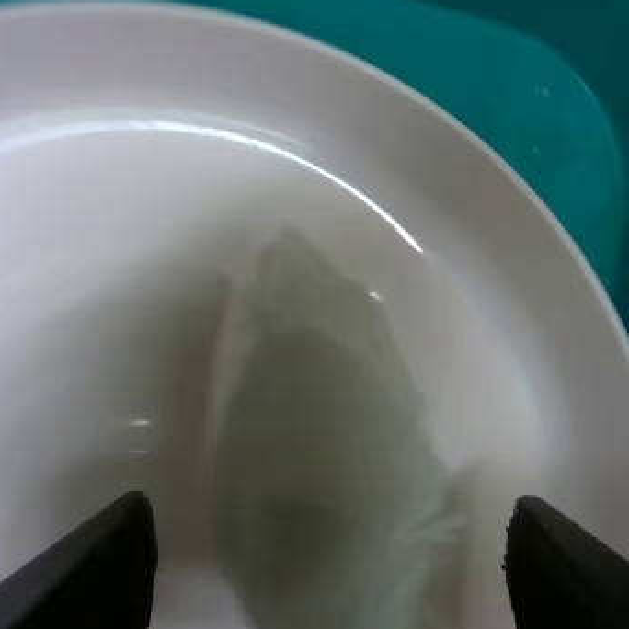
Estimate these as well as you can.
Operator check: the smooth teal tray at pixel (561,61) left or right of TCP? right
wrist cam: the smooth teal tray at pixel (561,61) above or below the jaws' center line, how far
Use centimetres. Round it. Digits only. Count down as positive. -7
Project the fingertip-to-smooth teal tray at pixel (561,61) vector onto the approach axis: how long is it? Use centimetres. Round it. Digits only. 7
